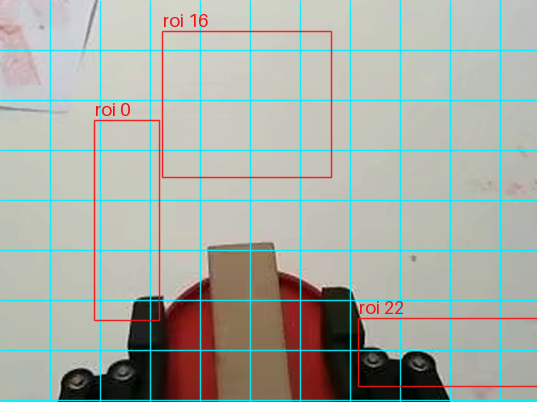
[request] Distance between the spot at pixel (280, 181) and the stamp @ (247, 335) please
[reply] It's about 0.085 m.
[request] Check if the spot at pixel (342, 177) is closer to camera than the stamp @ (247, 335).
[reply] No
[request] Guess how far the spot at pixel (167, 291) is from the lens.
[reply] Its depth is about 0.210 m.
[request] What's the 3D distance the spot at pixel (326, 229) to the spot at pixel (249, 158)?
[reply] It comes to 0.039 m.
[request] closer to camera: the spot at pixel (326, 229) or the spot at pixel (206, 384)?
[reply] Should be the spot at pixel (206, 384).
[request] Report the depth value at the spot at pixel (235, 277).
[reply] The spot at pixel (235, 277) sits about 0.165 m away.
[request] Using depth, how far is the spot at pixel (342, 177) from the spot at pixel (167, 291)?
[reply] My estimate is 0.074 m.
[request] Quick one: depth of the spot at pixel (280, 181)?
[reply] Looks like 0.233 m.
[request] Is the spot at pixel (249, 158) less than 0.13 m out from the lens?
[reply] No
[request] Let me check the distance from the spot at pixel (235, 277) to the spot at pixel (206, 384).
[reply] approx 0.027 m
